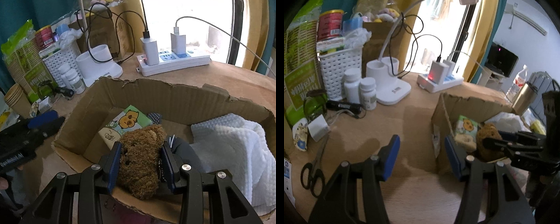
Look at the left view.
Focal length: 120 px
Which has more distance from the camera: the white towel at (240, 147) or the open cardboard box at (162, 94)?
The open cardboard box
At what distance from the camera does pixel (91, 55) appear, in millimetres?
256 millimetres
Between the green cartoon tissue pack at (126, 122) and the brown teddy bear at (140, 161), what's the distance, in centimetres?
6.7 centimetres
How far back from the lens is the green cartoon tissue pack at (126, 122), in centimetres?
15.9 centimetres
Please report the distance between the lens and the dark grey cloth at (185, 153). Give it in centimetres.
11.8 centimetres
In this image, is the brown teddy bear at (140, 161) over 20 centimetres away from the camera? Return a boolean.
False
